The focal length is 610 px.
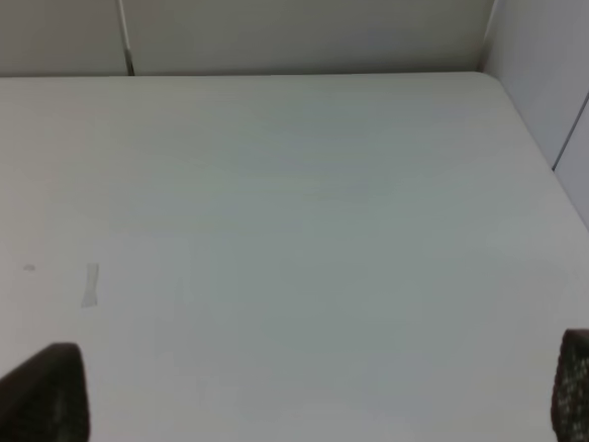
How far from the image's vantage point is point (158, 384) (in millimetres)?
405

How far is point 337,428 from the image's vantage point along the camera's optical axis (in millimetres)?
387

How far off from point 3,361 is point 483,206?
39.7cm

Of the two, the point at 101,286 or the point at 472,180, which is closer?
the point at 101,286

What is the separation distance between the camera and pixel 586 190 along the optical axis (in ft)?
1.77

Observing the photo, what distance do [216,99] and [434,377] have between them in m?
0.39

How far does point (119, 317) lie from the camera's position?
1.447ft

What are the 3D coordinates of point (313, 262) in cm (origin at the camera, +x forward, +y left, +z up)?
(48.6, -1.5, -3.3)

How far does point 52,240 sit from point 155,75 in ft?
0.99

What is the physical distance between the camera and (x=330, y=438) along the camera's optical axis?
38.3 cm

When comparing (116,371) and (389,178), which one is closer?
(116,371)

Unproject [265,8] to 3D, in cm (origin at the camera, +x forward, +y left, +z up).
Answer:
(69.1, 3.2, 23.6)

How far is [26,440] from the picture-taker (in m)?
0.10

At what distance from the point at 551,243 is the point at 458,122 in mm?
180

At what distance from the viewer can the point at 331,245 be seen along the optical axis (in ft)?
1.64

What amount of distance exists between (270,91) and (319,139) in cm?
10.4

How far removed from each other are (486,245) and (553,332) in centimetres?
9.1

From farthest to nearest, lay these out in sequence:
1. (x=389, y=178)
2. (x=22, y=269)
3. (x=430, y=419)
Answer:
1. (x=389, y=178)
2. (x=22, y=269)
3. (x=430, y=419)

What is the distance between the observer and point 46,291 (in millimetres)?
454

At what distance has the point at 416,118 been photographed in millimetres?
645

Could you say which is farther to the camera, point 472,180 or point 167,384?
point 472,180

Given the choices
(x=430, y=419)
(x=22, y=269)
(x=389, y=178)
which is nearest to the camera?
(x=430, y=419)

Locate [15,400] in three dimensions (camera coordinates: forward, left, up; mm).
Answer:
(98, 44, -28)
